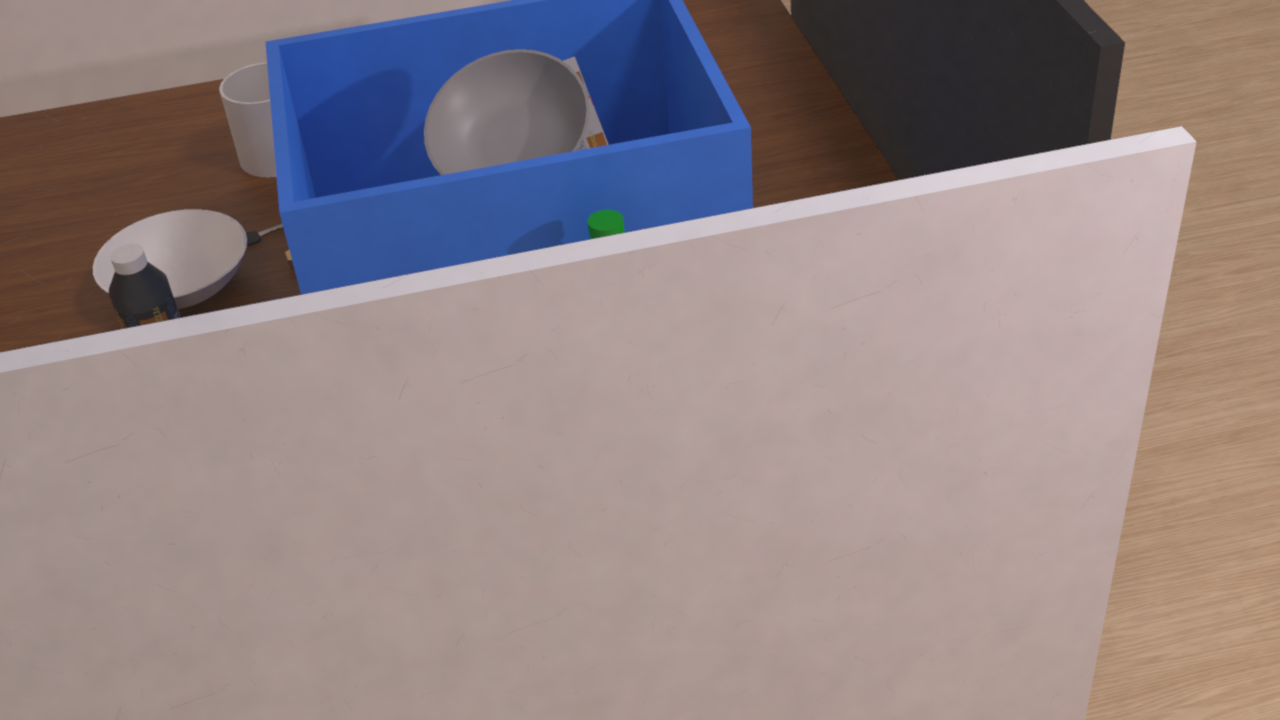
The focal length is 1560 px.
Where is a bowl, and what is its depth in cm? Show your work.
Position in the image: (506, 112)
Edge pixels: (425, 121), (586, 92)
Apparent size = √((586 − 425)² + (121 − 92)²) = 164 px
Actual size ≈ 15.0 cm
Distance = focal length × actual size ÷ apparent size = 1560 × 15.0 ÷ 164 = 142.7 cm
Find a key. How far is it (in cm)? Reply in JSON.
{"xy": [257, 236], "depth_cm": 163.0}
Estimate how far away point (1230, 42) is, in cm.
310.3
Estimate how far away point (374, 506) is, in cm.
107.7
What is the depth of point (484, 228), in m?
1.328
